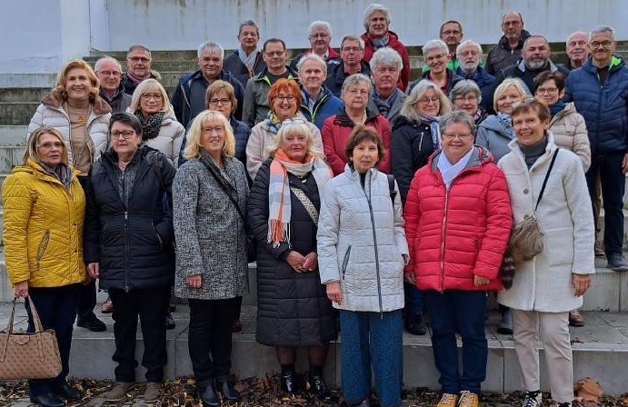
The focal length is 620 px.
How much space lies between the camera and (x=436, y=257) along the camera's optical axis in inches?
153

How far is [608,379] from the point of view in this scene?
4.27 metres

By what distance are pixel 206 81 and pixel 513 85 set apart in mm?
2759

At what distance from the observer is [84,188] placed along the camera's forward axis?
14.6 feet

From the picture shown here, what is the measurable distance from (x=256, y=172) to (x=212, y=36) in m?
9.51

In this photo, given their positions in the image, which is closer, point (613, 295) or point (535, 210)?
point (535, 210)

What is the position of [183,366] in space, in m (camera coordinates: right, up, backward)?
(-0.98, -1.23, -4.64)

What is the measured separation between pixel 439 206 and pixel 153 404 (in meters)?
2.37

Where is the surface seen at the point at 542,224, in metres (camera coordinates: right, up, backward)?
(1.42, -0.13, -3.81)

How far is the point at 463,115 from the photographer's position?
3.97m

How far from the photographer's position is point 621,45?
11607 mm

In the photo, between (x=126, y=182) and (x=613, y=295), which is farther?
(x=613, y=295)

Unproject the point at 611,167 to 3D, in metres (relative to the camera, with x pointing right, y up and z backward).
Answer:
(2.58, 0.31, -5.33)

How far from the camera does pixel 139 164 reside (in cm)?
425

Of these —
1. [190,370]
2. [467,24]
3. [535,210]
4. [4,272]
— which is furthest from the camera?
[467,24]

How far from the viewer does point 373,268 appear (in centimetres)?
388

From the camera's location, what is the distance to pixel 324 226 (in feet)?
12.9

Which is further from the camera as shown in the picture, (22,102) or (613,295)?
(22,102)

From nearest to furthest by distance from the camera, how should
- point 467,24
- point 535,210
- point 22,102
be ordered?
point 535,210
point 22,102
point 467,24

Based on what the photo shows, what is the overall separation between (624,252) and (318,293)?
3.66 meters

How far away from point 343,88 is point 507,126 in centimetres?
123

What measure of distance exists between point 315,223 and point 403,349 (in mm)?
1146

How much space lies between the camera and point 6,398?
440 centimetres
